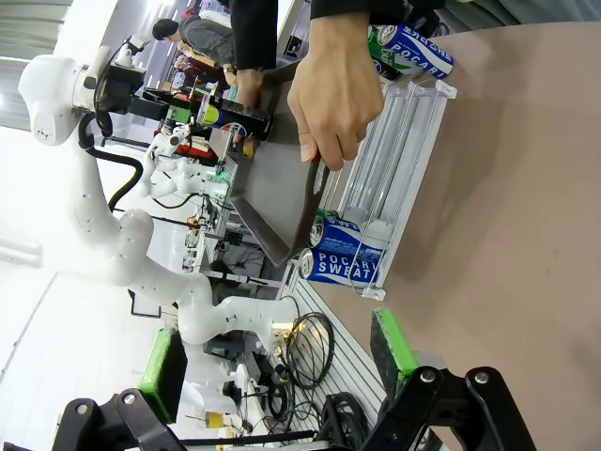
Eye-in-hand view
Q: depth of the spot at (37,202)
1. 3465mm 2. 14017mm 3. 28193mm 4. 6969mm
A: 1
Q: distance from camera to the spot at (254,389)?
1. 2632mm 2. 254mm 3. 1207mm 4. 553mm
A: 3
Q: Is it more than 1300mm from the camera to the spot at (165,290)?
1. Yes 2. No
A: 2
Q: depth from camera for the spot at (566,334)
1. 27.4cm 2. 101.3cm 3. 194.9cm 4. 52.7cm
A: 1
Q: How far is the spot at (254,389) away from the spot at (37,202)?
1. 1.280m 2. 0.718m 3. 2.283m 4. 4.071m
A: 4
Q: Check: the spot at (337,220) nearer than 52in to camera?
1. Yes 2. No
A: 1
